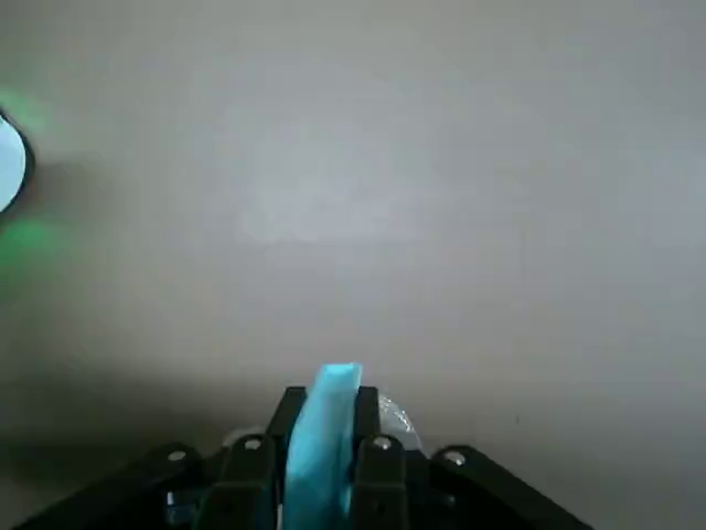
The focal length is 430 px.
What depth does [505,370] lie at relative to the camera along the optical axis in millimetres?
438

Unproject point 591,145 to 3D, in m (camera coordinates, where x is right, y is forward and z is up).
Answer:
(0.251, 0.450, 0.133)

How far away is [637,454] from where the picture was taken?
1.335ft

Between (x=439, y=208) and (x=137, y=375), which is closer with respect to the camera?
(x=439, y=208)

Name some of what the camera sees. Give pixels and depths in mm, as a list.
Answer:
- cap (324, 437): 128 mm

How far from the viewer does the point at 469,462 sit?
0.100 m

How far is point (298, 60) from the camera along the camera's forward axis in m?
0.527

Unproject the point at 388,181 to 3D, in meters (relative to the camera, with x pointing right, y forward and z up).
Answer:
(0.038, 0.486, 0.101)

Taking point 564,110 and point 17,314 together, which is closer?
point 564,110

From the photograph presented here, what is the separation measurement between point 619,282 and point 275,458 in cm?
43.2

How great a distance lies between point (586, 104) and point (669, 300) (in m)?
0.221

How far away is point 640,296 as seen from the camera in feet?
1.390

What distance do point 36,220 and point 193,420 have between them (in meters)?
0.349

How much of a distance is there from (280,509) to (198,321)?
421 mm

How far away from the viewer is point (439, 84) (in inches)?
19.27

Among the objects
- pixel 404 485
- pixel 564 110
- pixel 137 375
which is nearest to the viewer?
pixel 404 485

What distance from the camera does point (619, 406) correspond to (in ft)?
1.361

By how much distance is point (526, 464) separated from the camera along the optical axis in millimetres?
423
